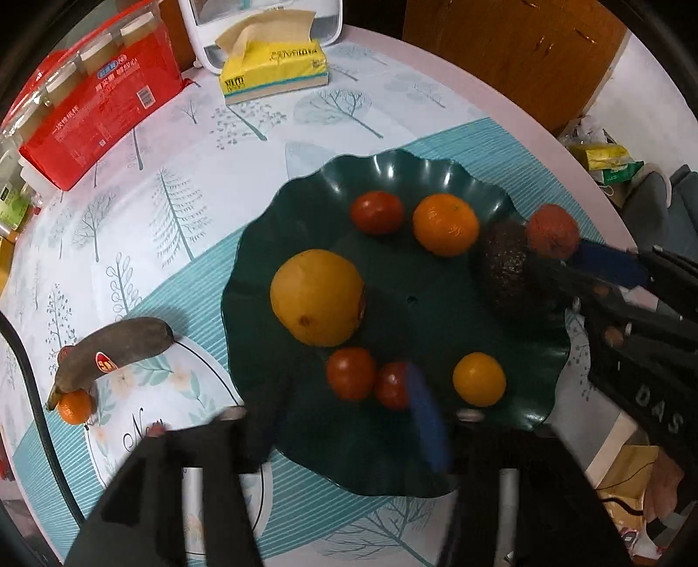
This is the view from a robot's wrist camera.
In camera coordinates, the spot at (500, 434) has a depth of 6.8 centimeters.
Seen from the camera, the spot at (529, 121) lies at a depth of 26.8 centimeters.
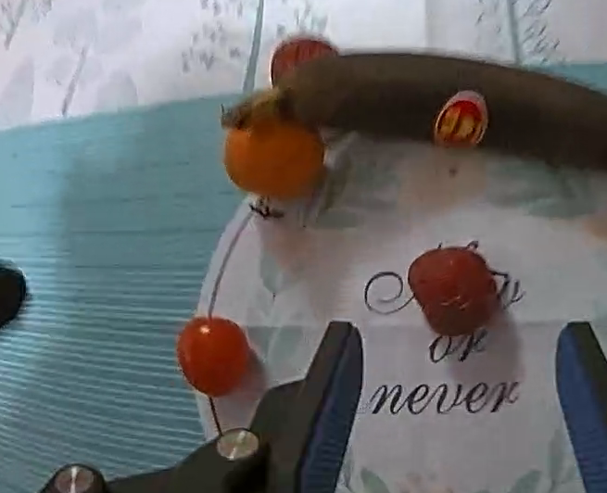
In camera coordinates, the spot at (445, 80) has a depth of 19.3 centimeters.
Seen from the camera, the spot at (351, 454) lies at a depth of 19.8 centimeters.
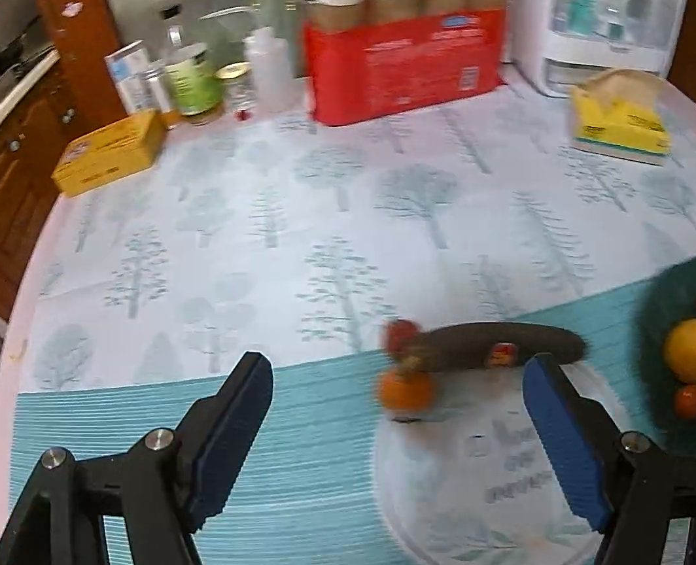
In camera coordinates, the spot at (150, 171) has a depth of 52.0 centimeters.
Seen from the camera, the spot at (411, 269) lies at a depth of 36.5 centimeters.
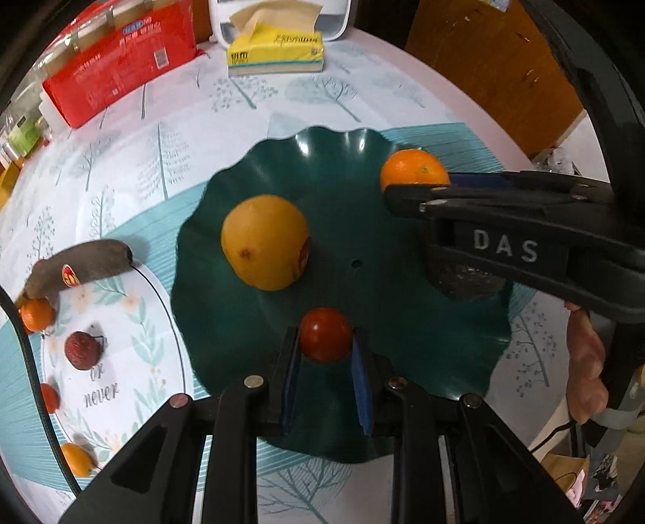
In camera coordinates, the spot at (380, 129) has a depth of 22.9 centimeters.
Seen from the camera, the spot at (294, 447) lies at a depth of 10.7 centimeters.
